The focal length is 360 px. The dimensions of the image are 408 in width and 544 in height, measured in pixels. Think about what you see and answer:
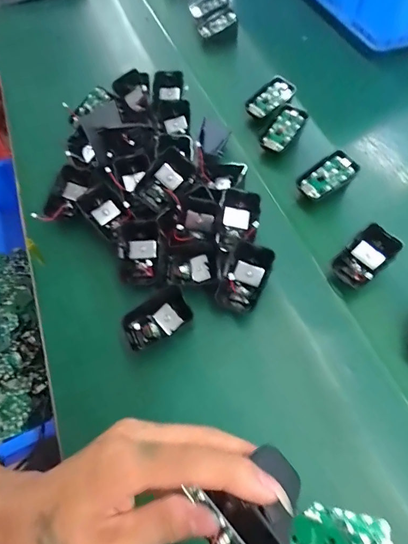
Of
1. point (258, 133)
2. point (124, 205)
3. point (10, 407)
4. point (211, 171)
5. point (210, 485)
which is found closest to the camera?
point (210, 485)

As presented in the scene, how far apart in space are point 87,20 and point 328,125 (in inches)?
21.34

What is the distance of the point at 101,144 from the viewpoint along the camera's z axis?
1.603ft

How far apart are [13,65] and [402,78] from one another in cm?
79.3

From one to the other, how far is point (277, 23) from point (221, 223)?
18.88 inches

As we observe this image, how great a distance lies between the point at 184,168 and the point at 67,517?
0.347 m

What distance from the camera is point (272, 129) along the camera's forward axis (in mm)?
487

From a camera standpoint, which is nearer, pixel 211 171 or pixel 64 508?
pixel 64 508

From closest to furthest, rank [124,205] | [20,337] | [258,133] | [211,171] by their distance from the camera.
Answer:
[124,205], [211,171], [258,133], [20,337]

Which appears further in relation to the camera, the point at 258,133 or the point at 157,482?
the point at 258,133

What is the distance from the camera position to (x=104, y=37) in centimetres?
78.8

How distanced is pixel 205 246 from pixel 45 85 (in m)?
0.732

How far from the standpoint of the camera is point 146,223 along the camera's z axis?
0.388 meters

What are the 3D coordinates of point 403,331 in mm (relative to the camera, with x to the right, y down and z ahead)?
(201, 59, 362)

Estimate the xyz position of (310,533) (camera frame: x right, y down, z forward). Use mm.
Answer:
(79, 194, 274)

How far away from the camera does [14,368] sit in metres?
0.693

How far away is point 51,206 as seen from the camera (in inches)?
17.00

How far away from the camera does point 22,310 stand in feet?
2.482

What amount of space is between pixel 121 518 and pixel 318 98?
765mm

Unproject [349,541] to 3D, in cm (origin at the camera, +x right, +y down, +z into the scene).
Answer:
(10.5, 19.5, 26.6)

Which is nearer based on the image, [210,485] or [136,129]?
[210,485]

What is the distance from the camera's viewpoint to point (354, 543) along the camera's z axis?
0.265 m

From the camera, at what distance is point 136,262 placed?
395mm
